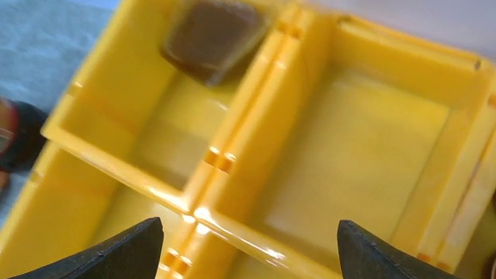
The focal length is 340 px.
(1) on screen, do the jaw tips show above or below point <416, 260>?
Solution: Above.
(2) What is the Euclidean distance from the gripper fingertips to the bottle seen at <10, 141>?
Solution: About 24.3 centimetres.
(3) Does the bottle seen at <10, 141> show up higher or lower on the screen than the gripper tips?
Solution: Higher.
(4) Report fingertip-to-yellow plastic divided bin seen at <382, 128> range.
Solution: About 15.3 centimetres.
